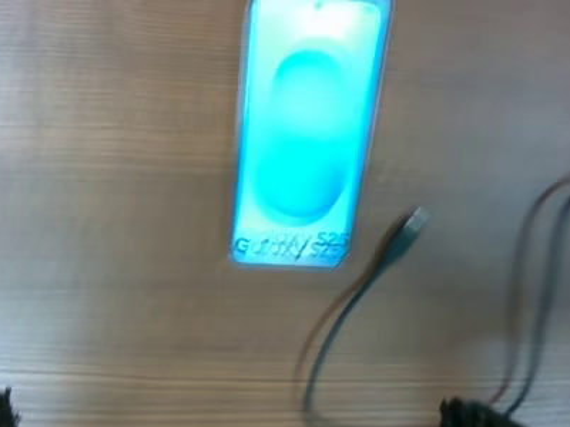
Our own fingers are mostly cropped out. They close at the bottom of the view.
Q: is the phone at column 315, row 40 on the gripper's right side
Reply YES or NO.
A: YES
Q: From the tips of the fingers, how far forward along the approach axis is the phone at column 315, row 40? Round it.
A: Around 7 in forward.
